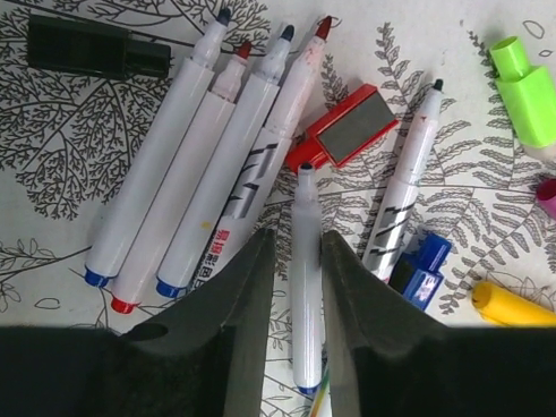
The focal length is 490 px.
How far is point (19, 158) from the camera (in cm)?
13.4
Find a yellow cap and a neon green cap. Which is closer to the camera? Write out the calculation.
Yellow cap: pixel (505, 308), depth ≈ 17.2 cm
Neon green cap: pixel (524, 84), depth ≈ 14.6 cm
Compare the depths: 14.6 < 17.2
Answer: neon green cap
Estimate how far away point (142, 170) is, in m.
0.134
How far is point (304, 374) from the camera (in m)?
0.164
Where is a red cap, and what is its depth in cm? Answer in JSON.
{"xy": [121, 307], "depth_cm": 14.5}
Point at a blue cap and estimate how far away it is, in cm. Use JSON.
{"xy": [94, 279], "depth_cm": 13.9}
